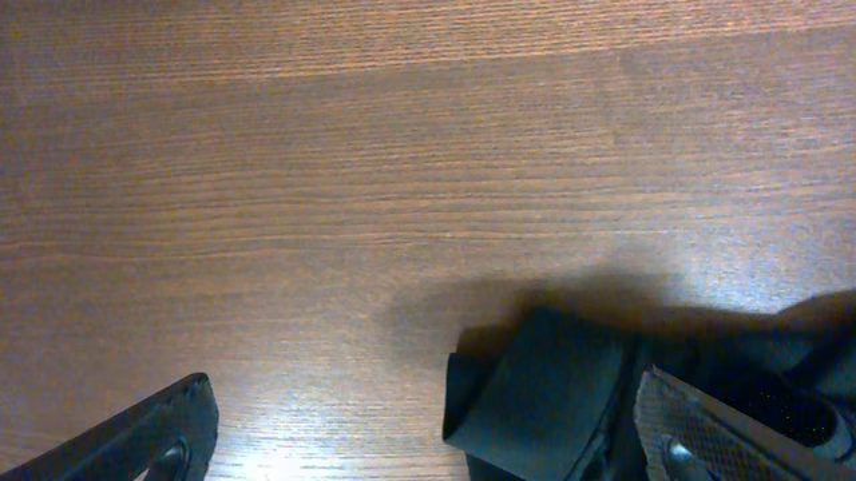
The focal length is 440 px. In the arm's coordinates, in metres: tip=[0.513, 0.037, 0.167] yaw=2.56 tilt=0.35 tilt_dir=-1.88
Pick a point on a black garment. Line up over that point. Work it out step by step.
Black garment: pixel (539, 405)
Where the gripper would land: (455, 264)
Gap right in the picture ≈ 0.048 m
Gap up in the picture ≈ -0.069 m
Picture right, in the arm's axes = (cos(yaw), sin(yaw)) = (cos(2.56), sin(2.56)) = (-0.836, 0.549)
Picture up, in the arm's axes = (-sin(yaw), cos(yaw)) = (-0.549, -0.836)
Move = gap right × picture right + gap up × picture up = 0.048 × (-0.836, 0.549) + (-0.069) × (-0.549, -0.836) = (-0.002, 0.084) m
Target = tip + move = (0.513, 0.037) + (-0.002, 0.084) = (0.511, 0.121) m
Length of the move = √((-0.002)² + 0.084²) = 0.084 m
Lined up before the move (within 0.02 m)? 0.084 ≥ 0.02, so no
